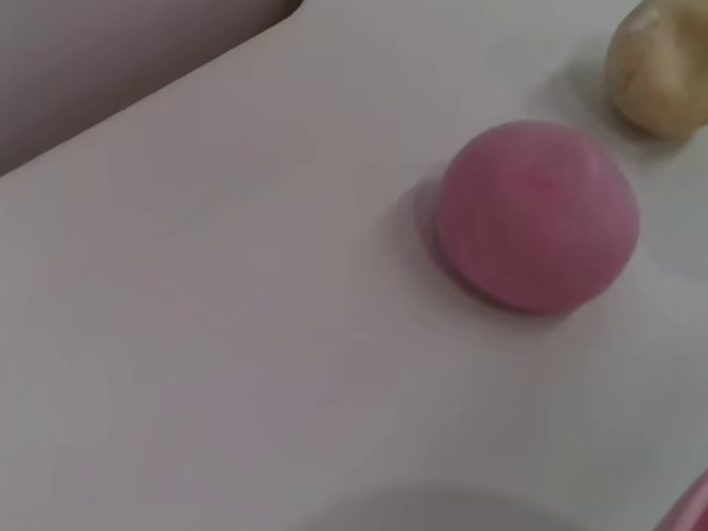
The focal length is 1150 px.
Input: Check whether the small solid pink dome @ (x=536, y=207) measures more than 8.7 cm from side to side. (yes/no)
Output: no
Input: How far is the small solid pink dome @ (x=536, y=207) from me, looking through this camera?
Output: about 358 mm
